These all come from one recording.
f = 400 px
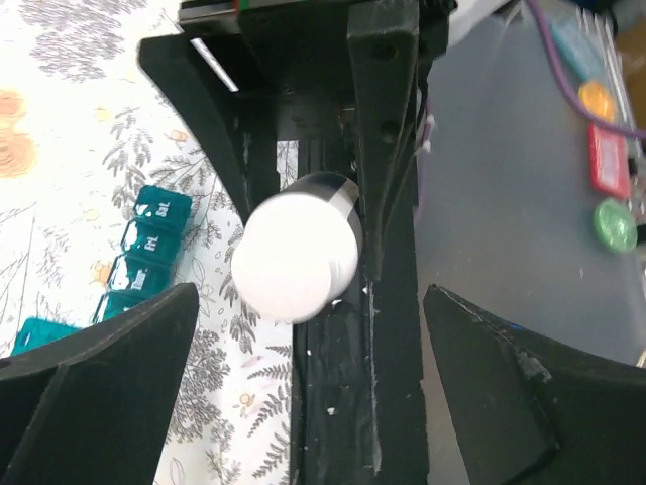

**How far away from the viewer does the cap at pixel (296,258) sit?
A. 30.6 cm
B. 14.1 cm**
B.

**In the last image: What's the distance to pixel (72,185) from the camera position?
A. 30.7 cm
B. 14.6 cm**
A.

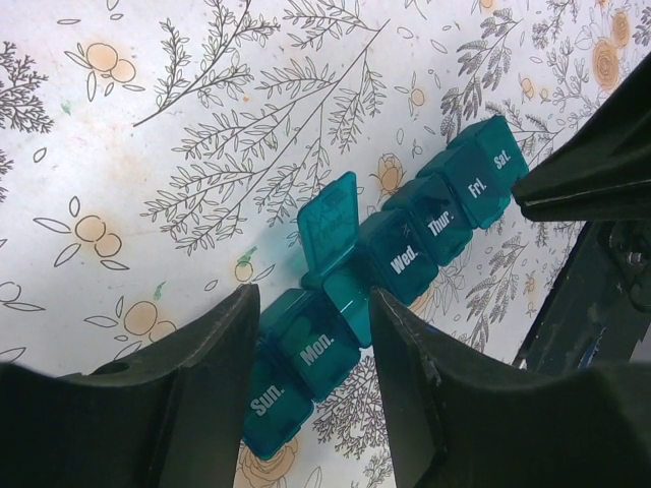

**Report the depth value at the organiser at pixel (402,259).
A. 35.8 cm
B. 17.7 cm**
B.

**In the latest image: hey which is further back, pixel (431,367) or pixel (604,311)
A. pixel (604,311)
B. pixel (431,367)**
A.

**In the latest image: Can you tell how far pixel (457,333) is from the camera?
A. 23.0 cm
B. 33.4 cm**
A.

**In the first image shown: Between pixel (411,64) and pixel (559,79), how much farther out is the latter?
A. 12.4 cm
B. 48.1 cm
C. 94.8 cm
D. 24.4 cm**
B.

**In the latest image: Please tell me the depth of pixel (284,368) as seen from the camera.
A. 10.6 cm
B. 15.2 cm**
B.

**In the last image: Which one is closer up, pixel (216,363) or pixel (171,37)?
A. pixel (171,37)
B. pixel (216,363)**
B.

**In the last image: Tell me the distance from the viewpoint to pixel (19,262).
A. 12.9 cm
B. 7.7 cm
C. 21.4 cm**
A.

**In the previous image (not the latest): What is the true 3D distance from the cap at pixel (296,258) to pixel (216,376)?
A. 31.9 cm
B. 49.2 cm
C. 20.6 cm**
C.

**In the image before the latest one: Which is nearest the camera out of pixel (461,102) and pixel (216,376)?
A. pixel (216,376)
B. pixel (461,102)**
A.

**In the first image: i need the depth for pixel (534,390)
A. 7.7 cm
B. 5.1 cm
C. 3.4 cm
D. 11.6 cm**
A.

